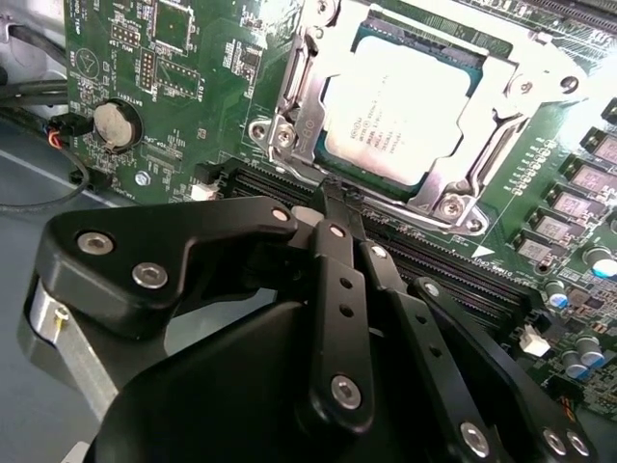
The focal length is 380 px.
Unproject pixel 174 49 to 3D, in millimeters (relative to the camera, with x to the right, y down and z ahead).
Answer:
(-53, -72, 153)

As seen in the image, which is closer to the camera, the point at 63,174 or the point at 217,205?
the point at 217,205

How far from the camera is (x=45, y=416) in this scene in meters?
0.111

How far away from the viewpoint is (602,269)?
135mm

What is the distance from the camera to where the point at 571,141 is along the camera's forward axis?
126 mm

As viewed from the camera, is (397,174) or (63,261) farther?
(397,174)

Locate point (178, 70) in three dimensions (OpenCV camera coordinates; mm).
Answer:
(-53, -65, 156)

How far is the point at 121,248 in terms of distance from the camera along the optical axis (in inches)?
2.88

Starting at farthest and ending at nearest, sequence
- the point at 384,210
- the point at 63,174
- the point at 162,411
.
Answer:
the point at 63,174, the point at 384,210, the point at 162,411

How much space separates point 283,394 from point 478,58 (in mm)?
114

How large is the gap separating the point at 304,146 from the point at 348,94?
0.026 m

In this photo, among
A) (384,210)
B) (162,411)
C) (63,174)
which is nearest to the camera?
(162,411)

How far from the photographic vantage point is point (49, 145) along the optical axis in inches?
8.48

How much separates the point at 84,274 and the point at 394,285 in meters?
0.078

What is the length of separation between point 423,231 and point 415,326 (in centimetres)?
7.6

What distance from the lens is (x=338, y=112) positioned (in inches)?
5.41

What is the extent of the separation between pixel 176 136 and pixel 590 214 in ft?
0.550

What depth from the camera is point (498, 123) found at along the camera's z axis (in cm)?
12.7

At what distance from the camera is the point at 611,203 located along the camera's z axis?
0.431ft

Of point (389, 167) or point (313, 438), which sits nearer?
point (313, 438)

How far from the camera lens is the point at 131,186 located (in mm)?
194

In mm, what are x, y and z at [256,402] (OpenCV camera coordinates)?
(-8, 29, 63)
